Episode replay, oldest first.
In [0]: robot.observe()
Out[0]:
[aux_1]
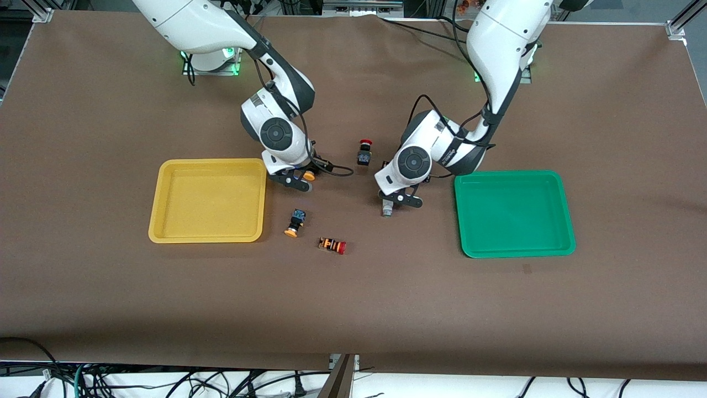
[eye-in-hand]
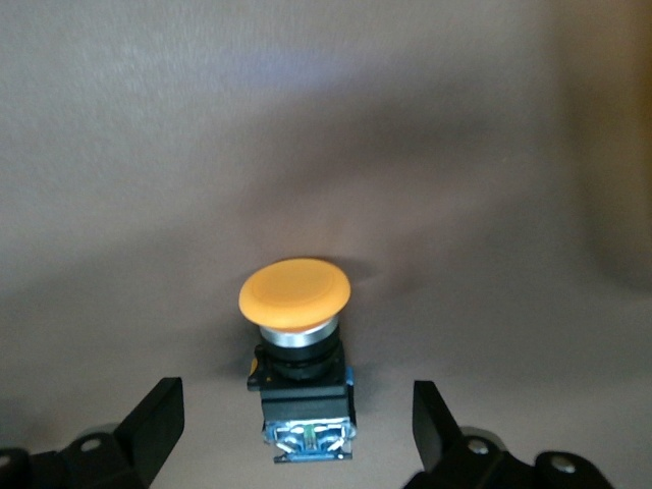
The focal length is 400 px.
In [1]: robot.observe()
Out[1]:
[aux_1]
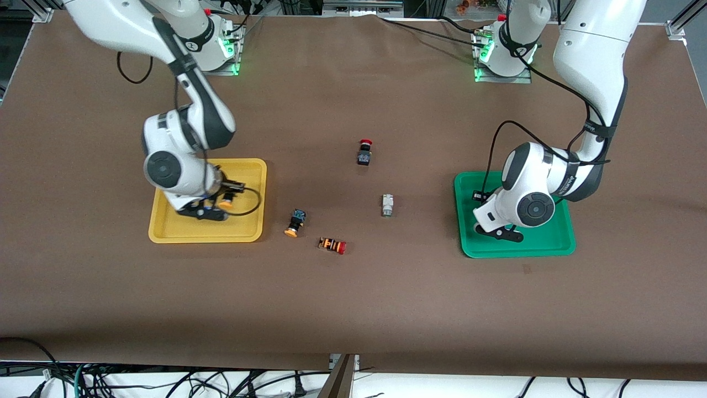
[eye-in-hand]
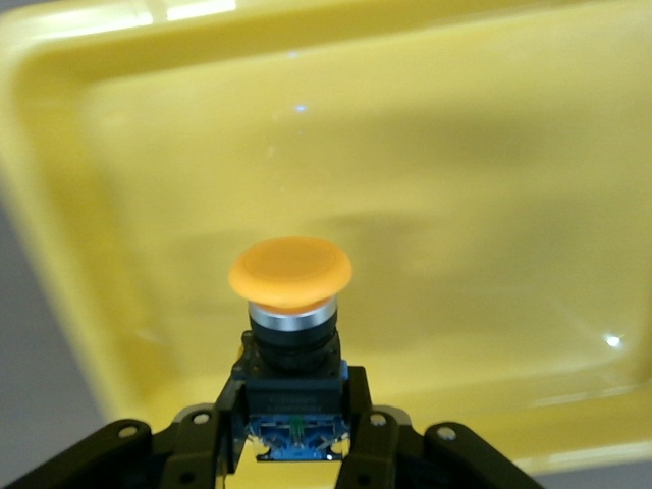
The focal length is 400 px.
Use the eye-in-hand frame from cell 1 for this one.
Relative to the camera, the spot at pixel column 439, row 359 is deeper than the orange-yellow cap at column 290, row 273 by 0.111 metres.
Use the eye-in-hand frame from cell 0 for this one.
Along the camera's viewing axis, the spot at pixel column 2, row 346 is 0.169 metres out.
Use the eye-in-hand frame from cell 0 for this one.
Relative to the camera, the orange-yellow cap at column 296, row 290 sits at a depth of 0.138 metres.
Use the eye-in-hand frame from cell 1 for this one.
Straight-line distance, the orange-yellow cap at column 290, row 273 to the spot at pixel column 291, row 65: 0.099 metres.
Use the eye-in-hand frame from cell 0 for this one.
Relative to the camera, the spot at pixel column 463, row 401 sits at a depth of 0.180 metres.
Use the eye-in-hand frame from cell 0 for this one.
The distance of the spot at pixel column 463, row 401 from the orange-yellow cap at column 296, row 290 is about 0.101 metres.
